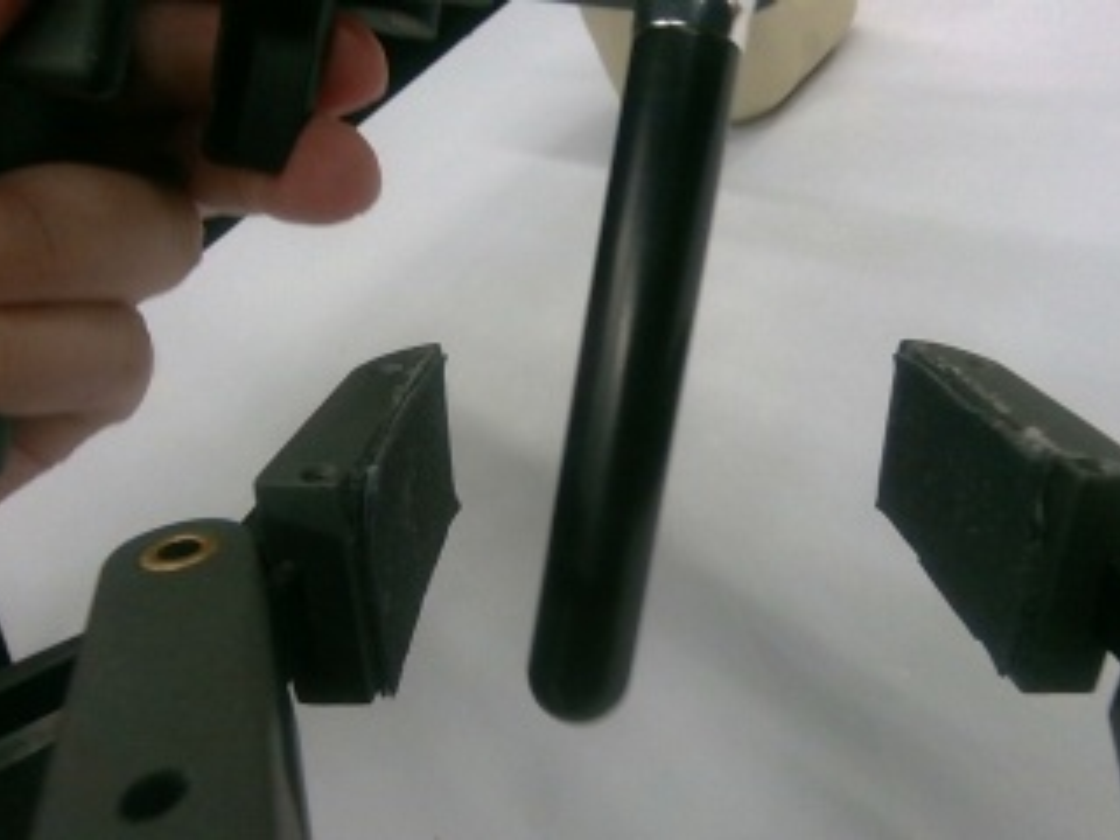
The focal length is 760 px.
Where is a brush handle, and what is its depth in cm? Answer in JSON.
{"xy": [628, 383], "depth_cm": 7.8}
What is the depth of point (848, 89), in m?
0.28
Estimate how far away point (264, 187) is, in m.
0.12
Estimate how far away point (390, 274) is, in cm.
32.3
